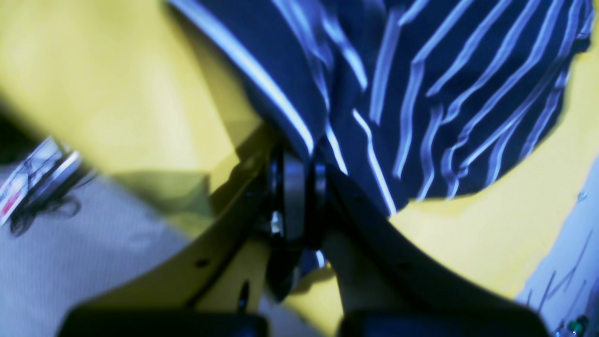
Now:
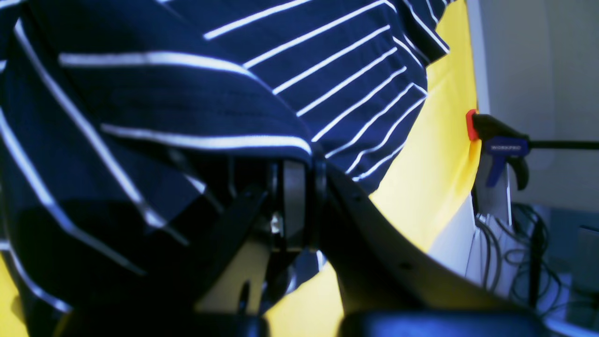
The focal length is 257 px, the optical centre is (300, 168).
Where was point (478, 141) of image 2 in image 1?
out of view
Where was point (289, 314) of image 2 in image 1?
[494, 204]
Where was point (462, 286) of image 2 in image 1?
on the gripper
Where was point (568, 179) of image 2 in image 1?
out of view
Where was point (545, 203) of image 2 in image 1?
out of view
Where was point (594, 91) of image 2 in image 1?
out of view
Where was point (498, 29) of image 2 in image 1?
out of view
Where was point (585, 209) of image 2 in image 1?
out of view
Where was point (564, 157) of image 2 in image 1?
out of view
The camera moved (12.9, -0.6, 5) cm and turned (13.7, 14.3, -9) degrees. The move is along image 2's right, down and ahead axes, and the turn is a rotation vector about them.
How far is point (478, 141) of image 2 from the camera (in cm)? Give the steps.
Same point in image 1: out of view, so can't triangulate
Depth by eye ≈ 47.6 cm
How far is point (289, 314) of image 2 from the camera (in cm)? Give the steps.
Same point in image 1: (494, 204)
Lens distortion: small
Without the rotation = (494, 204) rotated by (-13.7, -14.3, 9) degrees = (406, 284)
Shift in x = 406 - 289 = 117 px
Pixels from centre = 406 - 300 = 106 px
Depth = (focal length · move right - pixels from centre · move ahead) / shift = (257 · 12.9 - 106 · 5) / 117 = (3315.3 - 530) / 117 = 2785.3 / 117 = 23.8 cm
